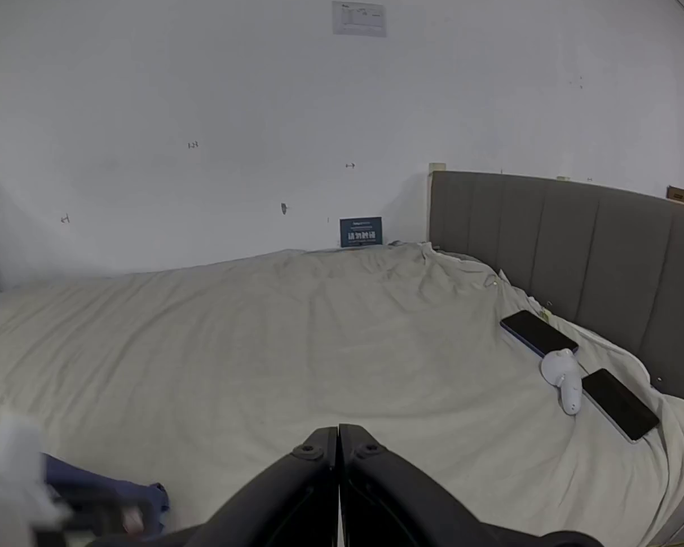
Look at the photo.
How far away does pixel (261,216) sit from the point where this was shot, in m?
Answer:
1.220 metres.
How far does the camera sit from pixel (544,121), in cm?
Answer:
132.0 centimetres.
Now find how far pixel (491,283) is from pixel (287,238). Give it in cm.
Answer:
79.7 centimetres.
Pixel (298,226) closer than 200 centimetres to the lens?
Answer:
Yes.
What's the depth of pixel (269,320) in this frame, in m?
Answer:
0.679 metres.
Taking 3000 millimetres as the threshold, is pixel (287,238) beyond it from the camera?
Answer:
No.
